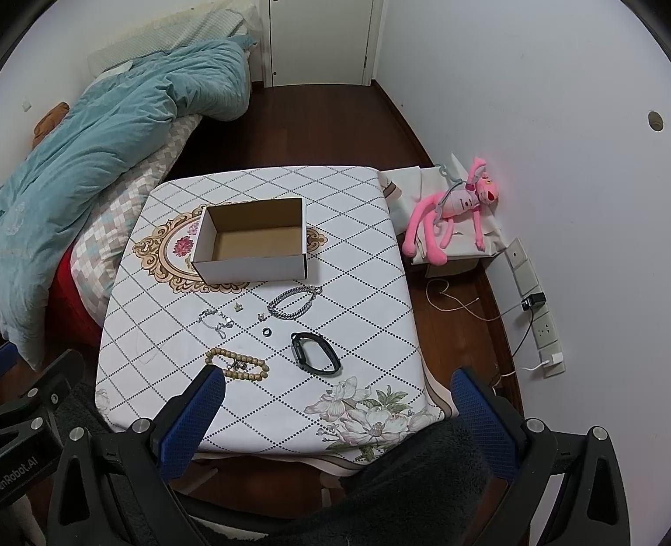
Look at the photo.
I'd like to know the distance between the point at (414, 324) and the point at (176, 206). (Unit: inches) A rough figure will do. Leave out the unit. 22
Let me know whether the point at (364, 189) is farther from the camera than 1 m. no
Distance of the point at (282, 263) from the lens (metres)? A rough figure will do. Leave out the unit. 0.40
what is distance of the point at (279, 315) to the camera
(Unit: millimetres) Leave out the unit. 407
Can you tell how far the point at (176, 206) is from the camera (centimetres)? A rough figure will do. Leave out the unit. 52
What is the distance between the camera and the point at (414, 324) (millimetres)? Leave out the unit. 417
